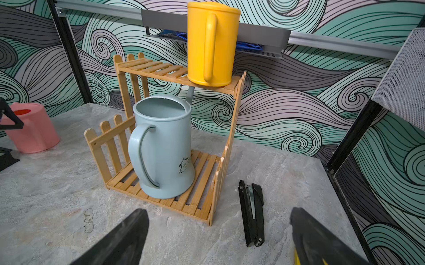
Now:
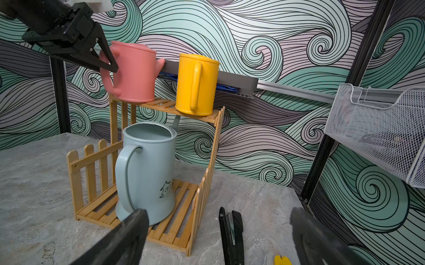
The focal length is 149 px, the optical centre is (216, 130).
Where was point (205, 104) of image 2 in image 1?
[222, 72]
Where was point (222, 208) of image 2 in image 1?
[241, 181]
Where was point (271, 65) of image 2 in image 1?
[309, 7]
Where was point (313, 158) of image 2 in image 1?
[348, 127]
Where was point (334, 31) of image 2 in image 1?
out of view
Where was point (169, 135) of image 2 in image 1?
[183, 109]
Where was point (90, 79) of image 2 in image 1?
[99, 44]
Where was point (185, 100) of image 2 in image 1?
[197, 68]
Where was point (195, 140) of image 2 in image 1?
[212, 108]
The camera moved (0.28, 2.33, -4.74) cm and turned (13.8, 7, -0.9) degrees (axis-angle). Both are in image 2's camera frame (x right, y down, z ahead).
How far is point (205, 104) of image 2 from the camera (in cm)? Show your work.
In image 1: (222, 72)
Lens distortion: small
With the camera's turn undone = (222, 72) rotated by (-13.8, -7, 0.9) degrees = (204, 110)
Shift in y = 110 - 104 = 6 px, too small to triangulate
Depth by eye ~ 34.4 cm
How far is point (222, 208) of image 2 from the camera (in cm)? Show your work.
In image 1: (241, 181)
Lens distortion: small, but non-square pixels can throw off triangulation
Depth by eye ~ 43.6 cm
